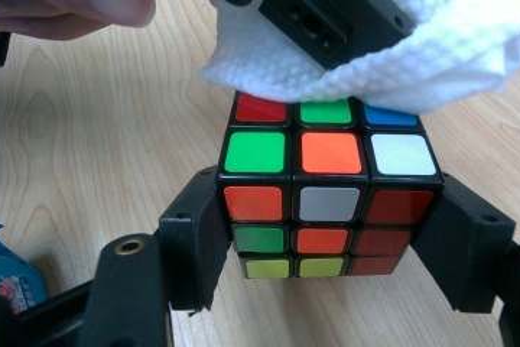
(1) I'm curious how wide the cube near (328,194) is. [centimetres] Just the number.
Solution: 4.9
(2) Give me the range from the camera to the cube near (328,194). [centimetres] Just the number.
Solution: 7.1
